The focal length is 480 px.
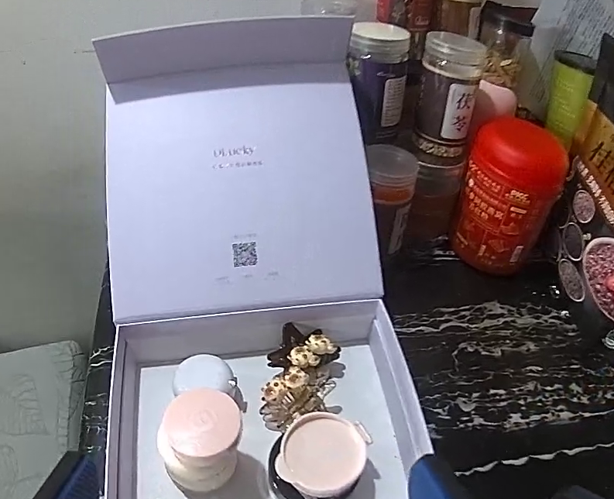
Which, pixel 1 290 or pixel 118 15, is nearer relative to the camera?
pixel 118 15

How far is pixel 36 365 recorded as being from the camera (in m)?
0.70

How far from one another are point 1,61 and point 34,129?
102 millimetres

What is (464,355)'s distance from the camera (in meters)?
0.43

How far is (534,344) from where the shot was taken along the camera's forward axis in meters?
0.45

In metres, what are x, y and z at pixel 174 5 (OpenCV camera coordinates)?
(-0.133, -0.269, 0.454)

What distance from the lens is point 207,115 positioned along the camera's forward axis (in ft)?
1.32

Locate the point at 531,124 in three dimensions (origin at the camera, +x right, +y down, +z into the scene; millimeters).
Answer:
(242, -141, 464)

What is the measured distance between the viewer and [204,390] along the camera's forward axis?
294mm

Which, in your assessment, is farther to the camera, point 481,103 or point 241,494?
point 481,103

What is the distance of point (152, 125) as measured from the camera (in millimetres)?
395

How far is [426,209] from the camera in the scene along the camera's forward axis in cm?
49.6

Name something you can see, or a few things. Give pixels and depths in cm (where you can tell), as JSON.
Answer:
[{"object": "small pale blue pot", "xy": [204, 376]}, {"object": "pink-lidded black compact", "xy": [319, 462], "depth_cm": 29.3}, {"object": "pink jar", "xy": [199, 439], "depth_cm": 26.8}, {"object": "red canister", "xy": [507, 200], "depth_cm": 44.2}]

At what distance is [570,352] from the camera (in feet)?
1.44

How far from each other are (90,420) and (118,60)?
318 mm

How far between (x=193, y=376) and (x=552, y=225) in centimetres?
43.4

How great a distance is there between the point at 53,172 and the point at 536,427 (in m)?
0.63

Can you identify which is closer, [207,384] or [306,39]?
[207,384]
